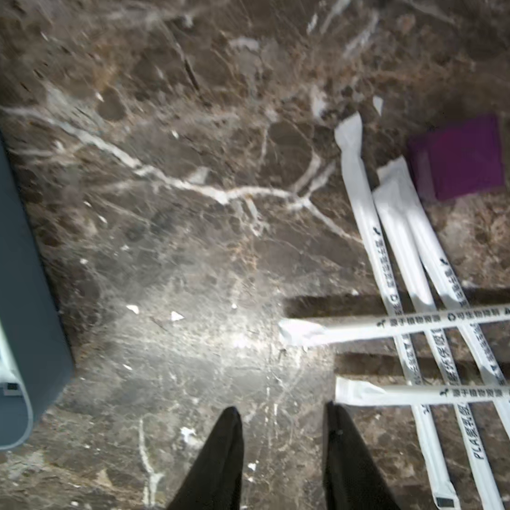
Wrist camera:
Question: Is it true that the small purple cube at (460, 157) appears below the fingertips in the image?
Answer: no

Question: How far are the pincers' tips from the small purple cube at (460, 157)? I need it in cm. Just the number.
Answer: 12.1

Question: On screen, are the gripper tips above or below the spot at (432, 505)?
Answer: above

